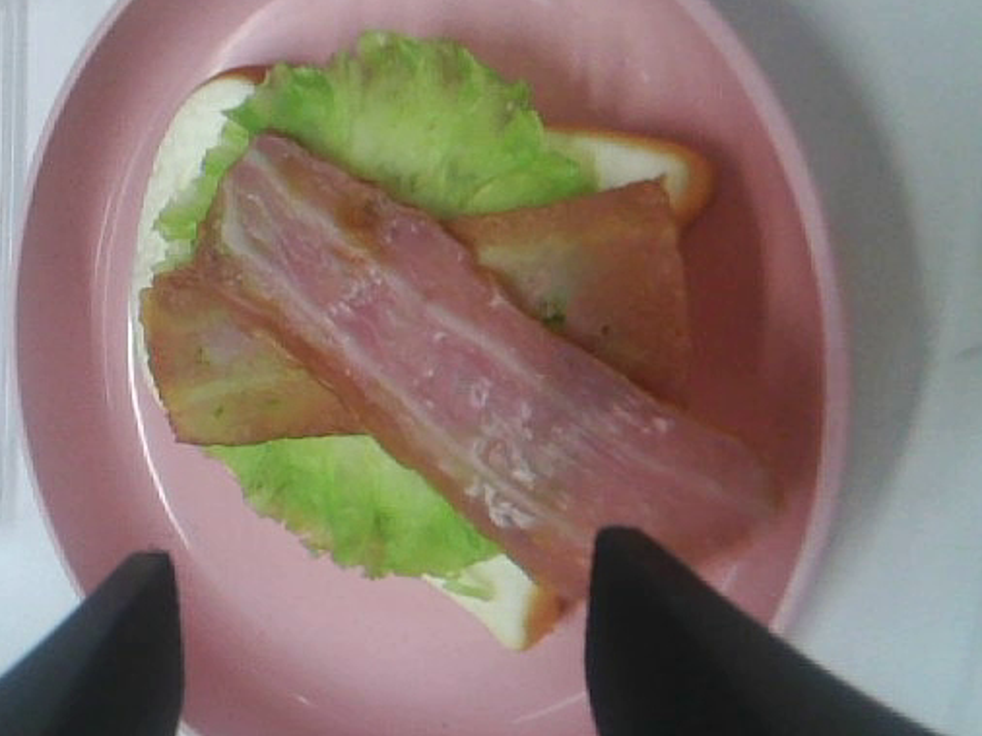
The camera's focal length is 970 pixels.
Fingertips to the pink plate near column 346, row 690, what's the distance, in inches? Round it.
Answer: 6 in away.
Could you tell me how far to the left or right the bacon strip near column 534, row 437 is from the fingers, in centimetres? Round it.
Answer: 3 cm to the right or so.
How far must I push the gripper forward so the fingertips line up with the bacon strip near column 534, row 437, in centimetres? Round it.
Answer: Still 7 cm.
